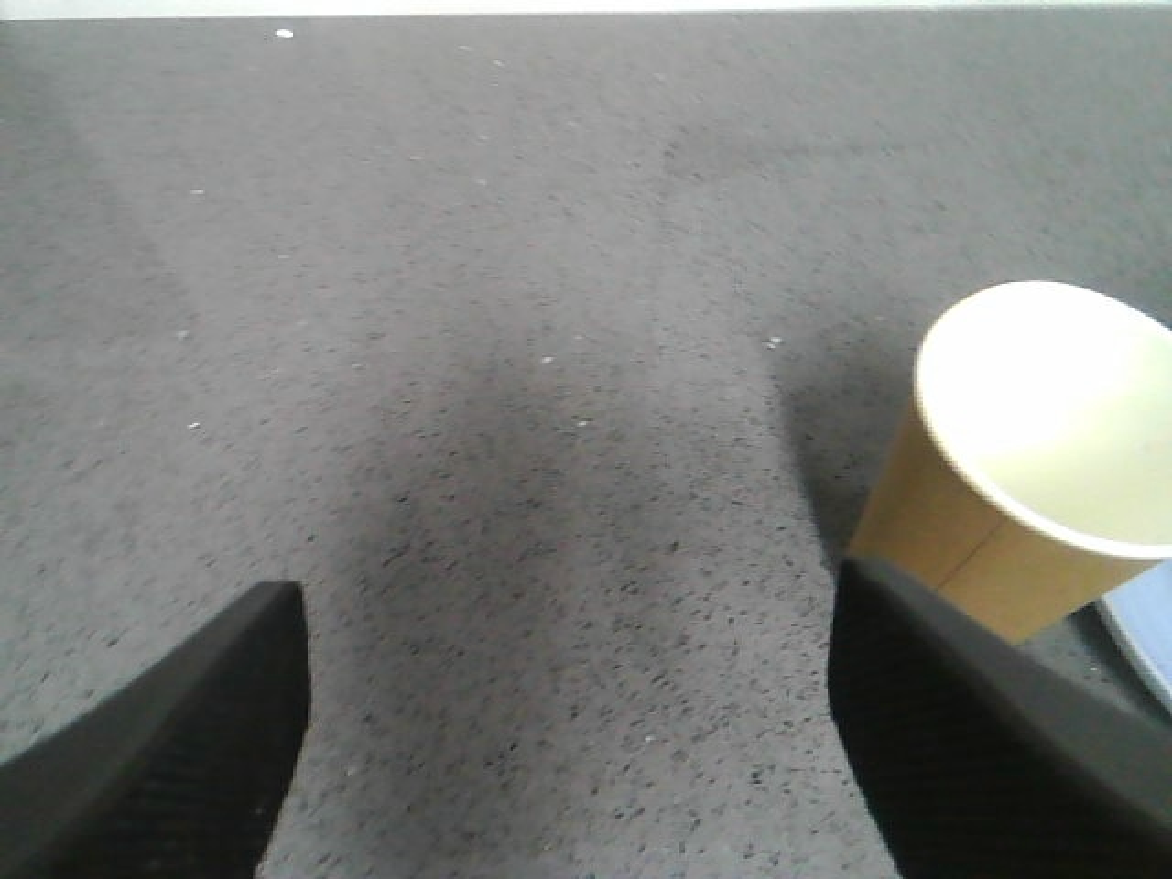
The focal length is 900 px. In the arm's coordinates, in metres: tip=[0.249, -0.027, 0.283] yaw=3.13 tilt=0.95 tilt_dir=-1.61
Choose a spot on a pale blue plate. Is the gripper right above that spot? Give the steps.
Pale blue plate: at (1138, 608)
Going straight down, the gripper lands at: (525, 836)
Error right in the image: about 0.219 m
Error up in the image: about 0.075 m
Image right, in the arm's axes = (cos(yaw), sin(yaw)) = (cos(3.13), sin(3.13)) = (-1.000, 0.012)
Image up, in the arm's axes = (-sin(yaw), cos(yaw)) = (-0.012, -1.000)
Move = error right * image right + error up * image up = 0.219 * (-1.000, 0.012) + 0.075 * (-0.012, -1.000) = (-0.220, -0.072) m
Target = tip + move = (0.249, -0.027) + (-0.220, -0.072) = (0.029, -0.099) m
Distance to move = sqrt((-0.220)^2 + (-0.072)^2) = 0.231 m
Lined up (within 0.02 m)? 0.231 >= 0.02, so no
